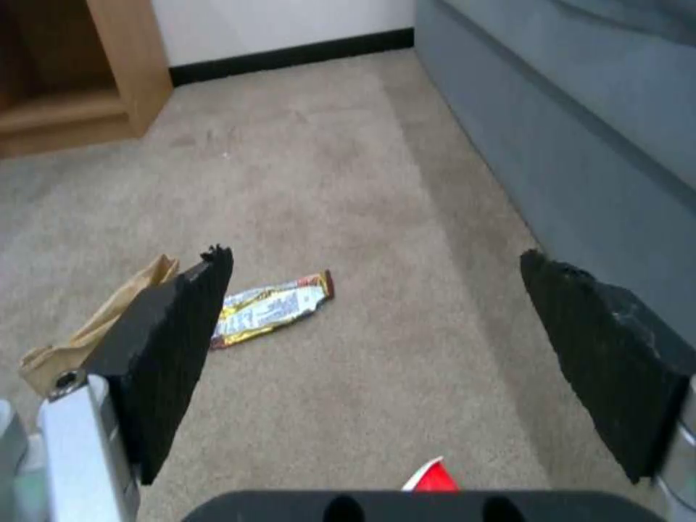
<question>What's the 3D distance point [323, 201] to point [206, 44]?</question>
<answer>0.784 m</answer>
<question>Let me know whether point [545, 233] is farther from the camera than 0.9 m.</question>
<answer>No</answer>
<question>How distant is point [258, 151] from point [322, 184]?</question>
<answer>0.215 m</answer>
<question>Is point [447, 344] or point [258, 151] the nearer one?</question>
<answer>Point [447, 344]</answer>
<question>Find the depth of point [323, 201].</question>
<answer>0.661 m</answer>
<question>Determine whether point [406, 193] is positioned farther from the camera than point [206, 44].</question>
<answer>No</answer>
